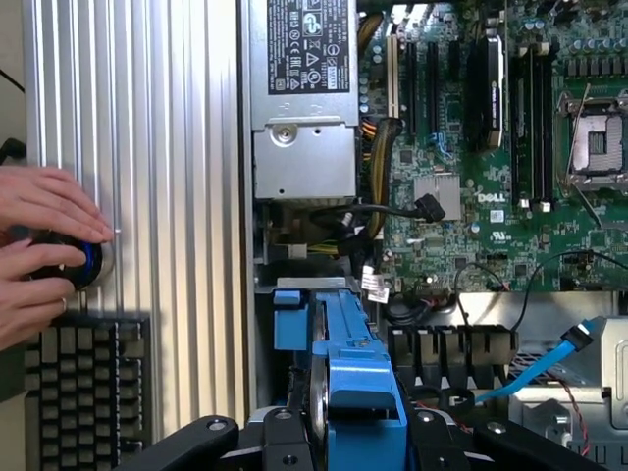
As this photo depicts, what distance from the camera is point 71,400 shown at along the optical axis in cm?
39.1

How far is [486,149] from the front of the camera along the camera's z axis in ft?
1.062

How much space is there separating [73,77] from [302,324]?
38.8cm

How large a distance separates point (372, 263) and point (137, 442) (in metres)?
0.308

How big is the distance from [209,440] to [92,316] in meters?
0.401

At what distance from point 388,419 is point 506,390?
8.12 inches

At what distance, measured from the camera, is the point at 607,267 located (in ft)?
1.229

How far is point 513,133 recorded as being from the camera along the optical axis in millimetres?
373

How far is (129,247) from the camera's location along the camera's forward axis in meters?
0.421

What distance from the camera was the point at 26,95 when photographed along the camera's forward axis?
42.3cm

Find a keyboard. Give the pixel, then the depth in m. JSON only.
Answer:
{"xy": [82, 382], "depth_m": 0.389}

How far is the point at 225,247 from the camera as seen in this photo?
0.416 metres

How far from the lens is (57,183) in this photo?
37.3 centimetres

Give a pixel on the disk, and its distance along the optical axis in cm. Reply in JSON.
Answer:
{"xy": [348, 378], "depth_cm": 10.3}

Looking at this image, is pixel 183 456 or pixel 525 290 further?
pixel 525 290

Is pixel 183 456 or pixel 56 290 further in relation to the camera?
pixel 56 290

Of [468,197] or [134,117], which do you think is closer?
[468,197]

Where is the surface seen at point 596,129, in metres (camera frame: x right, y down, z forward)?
(0.274, -0.108, 0.370)

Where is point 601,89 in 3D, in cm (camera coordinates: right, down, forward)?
(28.0, -14.6, 37.0)
